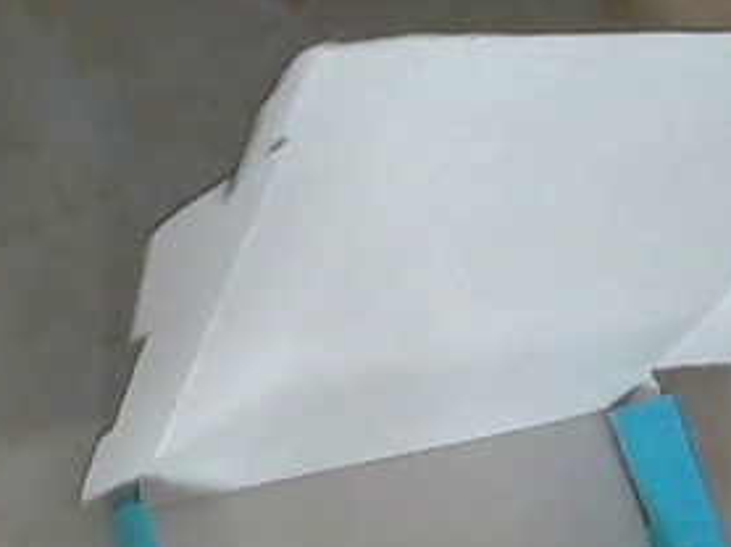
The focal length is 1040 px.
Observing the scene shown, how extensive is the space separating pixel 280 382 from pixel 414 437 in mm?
90

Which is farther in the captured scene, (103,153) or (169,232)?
(103,153)

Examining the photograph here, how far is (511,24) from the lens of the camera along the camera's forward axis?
1.448 feet

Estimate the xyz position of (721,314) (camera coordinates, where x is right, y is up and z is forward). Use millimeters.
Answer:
(115, -14, 351)

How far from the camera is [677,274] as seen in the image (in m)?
0.309

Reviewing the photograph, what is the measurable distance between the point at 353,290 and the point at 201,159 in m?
0.131

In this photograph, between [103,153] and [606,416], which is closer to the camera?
[103,153]

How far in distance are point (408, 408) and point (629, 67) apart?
0.462 feet

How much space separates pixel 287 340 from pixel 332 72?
91 mm

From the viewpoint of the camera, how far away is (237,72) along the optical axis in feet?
1.215

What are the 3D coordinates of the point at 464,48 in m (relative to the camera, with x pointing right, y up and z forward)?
(0.016, 0.038, 0.181)

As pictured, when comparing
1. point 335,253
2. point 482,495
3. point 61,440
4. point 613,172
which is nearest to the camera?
point 335,253

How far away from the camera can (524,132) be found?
0.699 ft

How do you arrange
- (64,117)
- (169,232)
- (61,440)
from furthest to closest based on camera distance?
1. (64,117)
2. (61,440)
3. (169,232)

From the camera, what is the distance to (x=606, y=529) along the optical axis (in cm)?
37.8

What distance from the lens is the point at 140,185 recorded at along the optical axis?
0.337 metres

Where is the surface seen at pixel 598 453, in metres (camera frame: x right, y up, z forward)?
(0.084, -0.066, 0.388)

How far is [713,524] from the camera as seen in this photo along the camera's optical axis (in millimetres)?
368

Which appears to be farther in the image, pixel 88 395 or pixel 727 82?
pixel 88 395

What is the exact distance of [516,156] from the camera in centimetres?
21.9

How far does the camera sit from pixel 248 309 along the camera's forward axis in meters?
0.224

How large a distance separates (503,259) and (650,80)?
0.192ft
